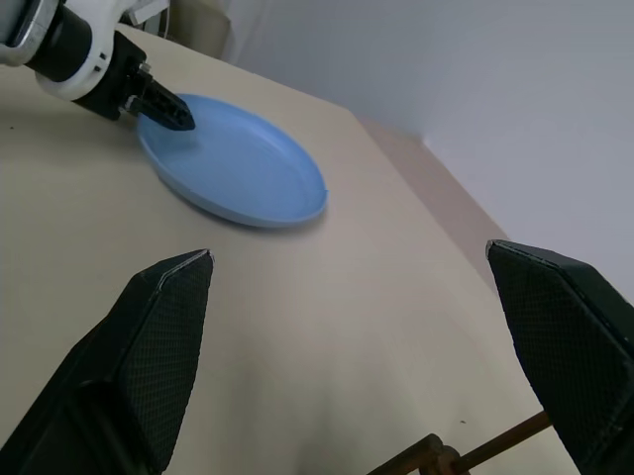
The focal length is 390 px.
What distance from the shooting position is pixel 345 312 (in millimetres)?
322

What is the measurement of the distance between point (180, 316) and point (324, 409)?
7.64 inches

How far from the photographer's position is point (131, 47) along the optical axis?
0.969 feet

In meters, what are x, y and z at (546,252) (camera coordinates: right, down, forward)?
(0.051, 0.003, 0.084)

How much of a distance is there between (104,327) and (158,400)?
0.016 meters

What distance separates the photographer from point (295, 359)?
0.865 ft

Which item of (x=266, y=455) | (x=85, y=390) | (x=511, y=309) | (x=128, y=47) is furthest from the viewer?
(x=128, y=47)

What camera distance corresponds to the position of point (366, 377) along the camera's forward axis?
282mm

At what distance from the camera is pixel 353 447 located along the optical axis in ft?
0.771

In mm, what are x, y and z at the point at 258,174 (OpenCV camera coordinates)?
(-55, -64, 403)

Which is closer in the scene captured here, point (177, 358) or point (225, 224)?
point (177, 358)

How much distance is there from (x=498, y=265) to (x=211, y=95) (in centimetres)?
48.3

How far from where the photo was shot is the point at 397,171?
0.642 meters

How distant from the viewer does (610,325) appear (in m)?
0.062

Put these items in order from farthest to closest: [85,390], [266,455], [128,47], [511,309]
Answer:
[128,47] > [266,455] > [511,309] > [85,390]

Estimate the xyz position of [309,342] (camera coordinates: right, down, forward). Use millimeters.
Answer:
(-1, 76, 280)

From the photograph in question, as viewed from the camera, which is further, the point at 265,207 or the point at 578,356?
the point at 265,207

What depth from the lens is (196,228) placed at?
307 millimetres

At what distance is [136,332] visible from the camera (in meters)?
0.063

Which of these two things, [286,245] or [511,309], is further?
[286,245]

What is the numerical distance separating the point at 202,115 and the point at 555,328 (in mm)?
412

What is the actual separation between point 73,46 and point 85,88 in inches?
1.18

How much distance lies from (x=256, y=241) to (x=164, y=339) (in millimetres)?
261
